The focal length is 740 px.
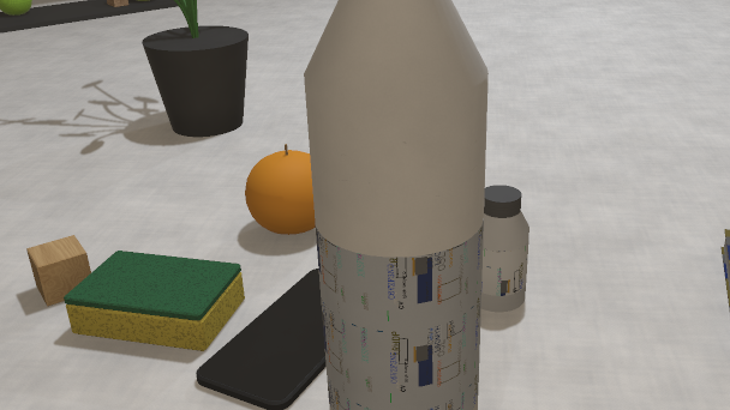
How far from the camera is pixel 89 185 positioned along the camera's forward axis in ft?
2.676

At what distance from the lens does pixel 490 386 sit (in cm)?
49.5

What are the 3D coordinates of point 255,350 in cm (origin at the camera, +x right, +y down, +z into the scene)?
(-7.7, 10.2, 53.0)

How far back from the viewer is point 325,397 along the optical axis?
49.5cm

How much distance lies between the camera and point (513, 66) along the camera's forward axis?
1.166m

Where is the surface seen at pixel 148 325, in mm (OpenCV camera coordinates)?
(-155, 86, 547)

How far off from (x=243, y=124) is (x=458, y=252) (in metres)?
0.656

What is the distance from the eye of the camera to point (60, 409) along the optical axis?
0.500 metres

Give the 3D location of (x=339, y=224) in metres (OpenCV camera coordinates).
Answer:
(-0.012, 0.009, 0.354)

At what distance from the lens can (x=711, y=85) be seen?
104.7 cm

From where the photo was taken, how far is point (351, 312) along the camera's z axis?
0.373 meters

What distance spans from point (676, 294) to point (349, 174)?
363mm

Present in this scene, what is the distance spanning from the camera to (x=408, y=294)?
358mm

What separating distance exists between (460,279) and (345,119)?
0.335 feet

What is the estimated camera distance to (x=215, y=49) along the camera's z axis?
874mm
